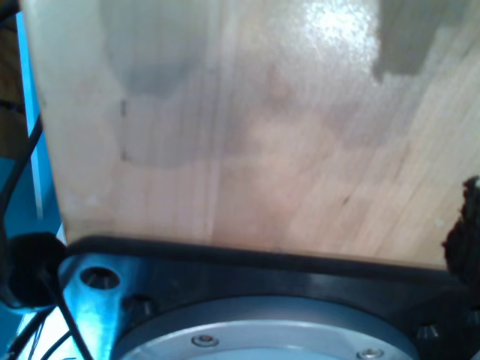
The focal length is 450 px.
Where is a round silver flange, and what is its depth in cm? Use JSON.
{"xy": [252, 328], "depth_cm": 13.8}
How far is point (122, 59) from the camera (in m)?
0.097
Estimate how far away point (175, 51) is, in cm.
9.5
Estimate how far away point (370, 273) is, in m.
0.140
